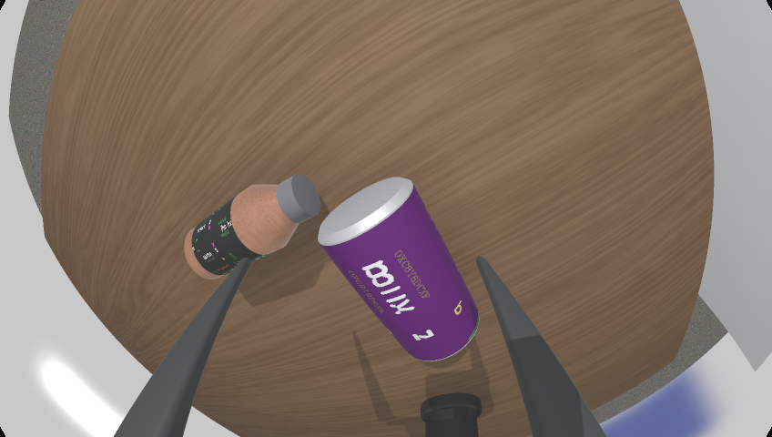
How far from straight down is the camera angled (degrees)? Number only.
27
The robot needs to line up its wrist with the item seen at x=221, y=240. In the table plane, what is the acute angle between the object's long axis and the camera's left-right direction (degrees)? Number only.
28
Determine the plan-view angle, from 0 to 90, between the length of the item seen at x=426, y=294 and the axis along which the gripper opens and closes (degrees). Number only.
61
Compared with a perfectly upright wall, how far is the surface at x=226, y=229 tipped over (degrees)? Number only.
66
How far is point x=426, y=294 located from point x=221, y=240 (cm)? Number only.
14.1
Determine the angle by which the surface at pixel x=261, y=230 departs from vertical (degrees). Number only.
63
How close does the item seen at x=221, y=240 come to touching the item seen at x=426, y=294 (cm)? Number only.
0.6
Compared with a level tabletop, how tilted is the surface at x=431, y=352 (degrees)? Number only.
5
